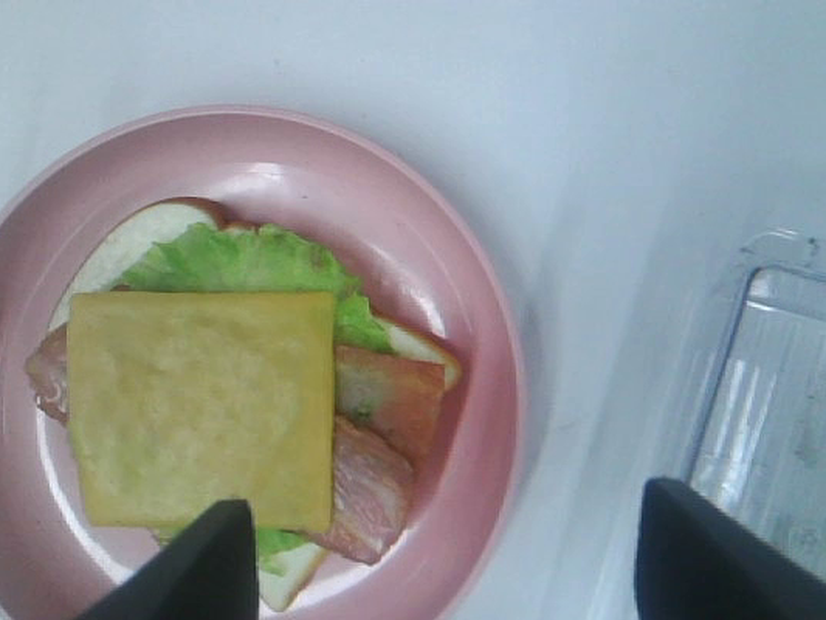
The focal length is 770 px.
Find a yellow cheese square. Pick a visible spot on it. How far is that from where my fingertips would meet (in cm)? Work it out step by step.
Where the fingertips would meet: at (434, 544), depth ≈ 12.0 cm
Yellow cheese square: at (203, 394), depth ≈ 26.2 cm
Ahead = object depth − fingertip depth = 26.2 − 12.0 = 14.2 cm
Right of the fingertips ≈ -7.7 cm
Down from the fingertips ≈ -1.4 cm
Straight-line distance = √(ahead² + right² + down²) = √(14.2² + (-7.7)² + (-1.4)²) = 16.2 cm
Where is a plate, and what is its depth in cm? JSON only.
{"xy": [296, 171], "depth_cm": 28.1}
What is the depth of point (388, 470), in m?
0.25
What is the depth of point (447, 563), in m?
0.27
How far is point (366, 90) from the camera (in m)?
0.29
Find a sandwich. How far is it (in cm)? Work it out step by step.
Pixel: (213, 363)
Opposite edges: (55, 312), (414, 483)
Apparent size = √((414 − 55)² + (483 − 312)²) = 398 px
Actual size ≈ 14.2 cm
Depth = focal length × actual size / apparent size = 770 × 14.2 / 398 = 27.5 cm
